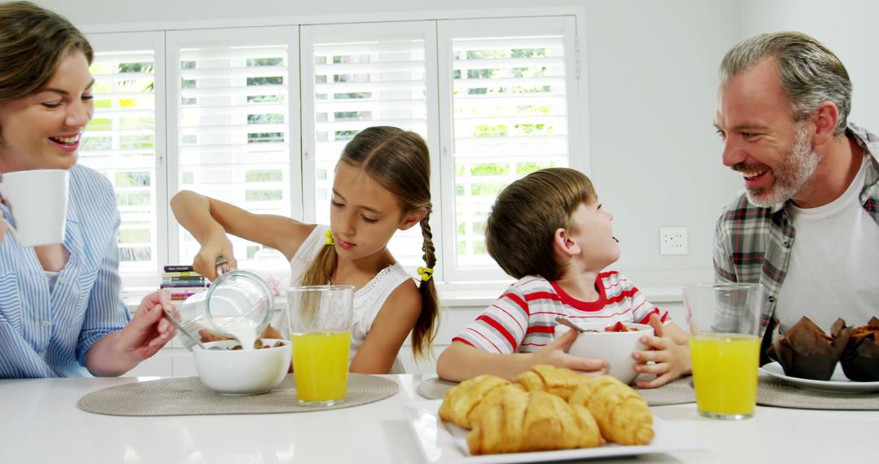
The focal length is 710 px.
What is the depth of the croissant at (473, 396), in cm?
73.6
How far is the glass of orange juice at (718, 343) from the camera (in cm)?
81.5
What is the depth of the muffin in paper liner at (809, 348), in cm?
92.9
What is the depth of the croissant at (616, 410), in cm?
67.6
